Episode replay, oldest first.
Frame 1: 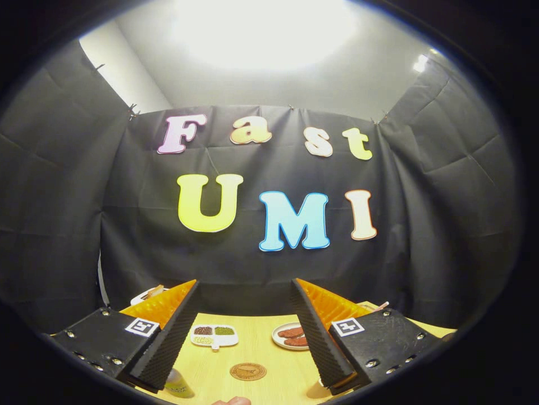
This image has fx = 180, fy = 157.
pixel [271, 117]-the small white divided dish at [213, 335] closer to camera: small white divided dish at [213, 335]
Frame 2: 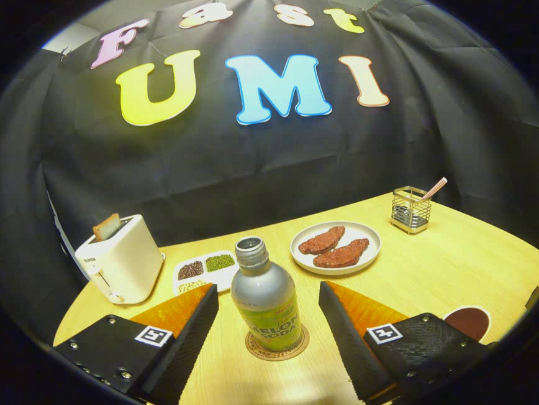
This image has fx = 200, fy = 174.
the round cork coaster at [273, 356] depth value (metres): 0.184
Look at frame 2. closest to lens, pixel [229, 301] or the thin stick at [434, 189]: pixel [229, 301]
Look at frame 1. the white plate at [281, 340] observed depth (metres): 0.421
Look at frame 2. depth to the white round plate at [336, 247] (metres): 0.421
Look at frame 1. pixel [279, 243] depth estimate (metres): 0.782
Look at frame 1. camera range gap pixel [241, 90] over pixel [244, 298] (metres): 0.908
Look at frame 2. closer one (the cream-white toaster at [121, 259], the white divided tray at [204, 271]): cream-white toaster
